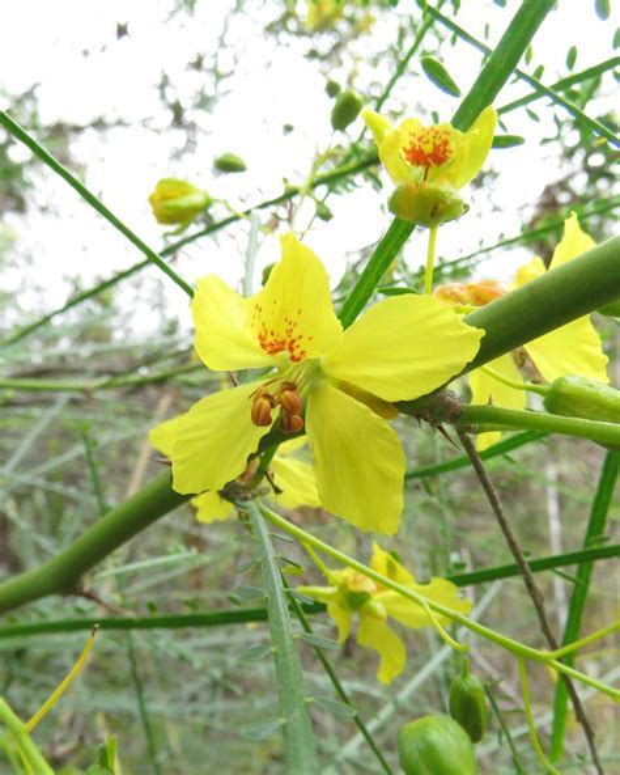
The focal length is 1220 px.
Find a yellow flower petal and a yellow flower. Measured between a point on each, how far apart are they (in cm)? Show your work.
Yellow flower petal: at (403, 348), depth ≈ 9.5 cm
Yellow flower: at (314, 384), depth ≈ 10.4 cm
Difference in the image plane ≈ 0.7 cm
Depth difference = 10.4 − 9.5 = 0.9 cm
Distance = √(difference in the image plane² + depth difference²) = √(0.7² + 0.9²) = 1.1 cm
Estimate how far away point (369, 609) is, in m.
0.130
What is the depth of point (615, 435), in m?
0.087
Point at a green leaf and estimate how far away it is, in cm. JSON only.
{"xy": [334, 707], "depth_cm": 8.8}
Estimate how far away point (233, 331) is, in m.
0.102
